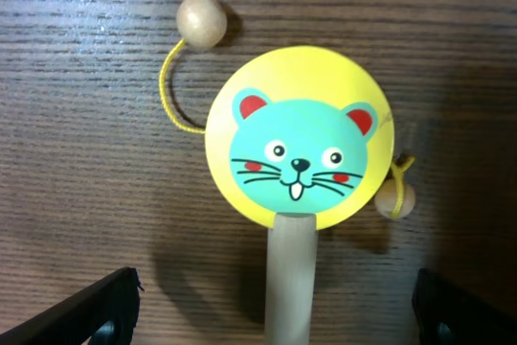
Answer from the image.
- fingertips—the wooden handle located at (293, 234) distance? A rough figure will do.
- approximately 0.02 metres
